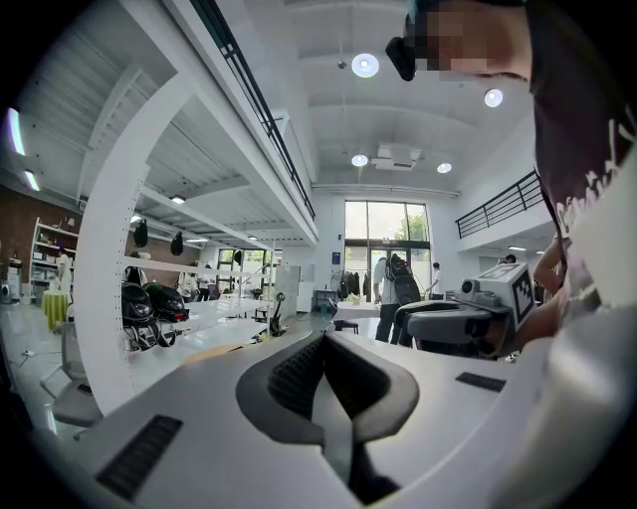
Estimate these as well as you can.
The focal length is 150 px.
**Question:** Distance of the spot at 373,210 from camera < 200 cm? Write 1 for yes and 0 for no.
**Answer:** 0

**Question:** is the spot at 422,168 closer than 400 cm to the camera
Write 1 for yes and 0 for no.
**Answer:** 0

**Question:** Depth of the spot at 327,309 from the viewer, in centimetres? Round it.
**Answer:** 475

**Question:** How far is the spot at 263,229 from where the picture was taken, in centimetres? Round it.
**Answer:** 394

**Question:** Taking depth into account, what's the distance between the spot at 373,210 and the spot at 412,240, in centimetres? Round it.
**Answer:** 197

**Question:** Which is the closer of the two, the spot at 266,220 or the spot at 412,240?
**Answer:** spot at 266,220

